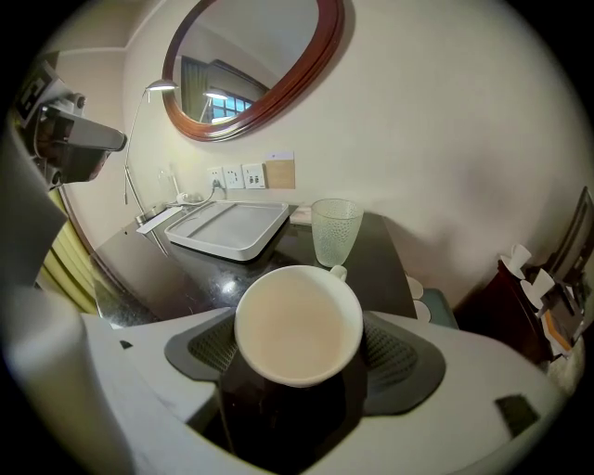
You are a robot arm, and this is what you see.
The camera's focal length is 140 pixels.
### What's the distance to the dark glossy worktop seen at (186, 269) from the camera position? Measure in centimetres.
around 23.3 cm

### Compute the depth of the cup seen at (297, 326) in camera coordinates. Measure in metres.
around 0.103 m

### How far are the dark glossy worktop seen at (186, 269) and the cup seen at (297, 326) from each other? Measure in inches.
around 10.2 in

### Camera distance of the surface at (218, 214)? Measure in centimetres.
around 38.9 cm

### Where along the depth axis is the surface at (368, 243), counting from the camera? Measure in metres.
around 0.283 m

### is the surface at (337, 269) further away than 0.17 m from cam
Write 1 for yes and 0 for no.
0

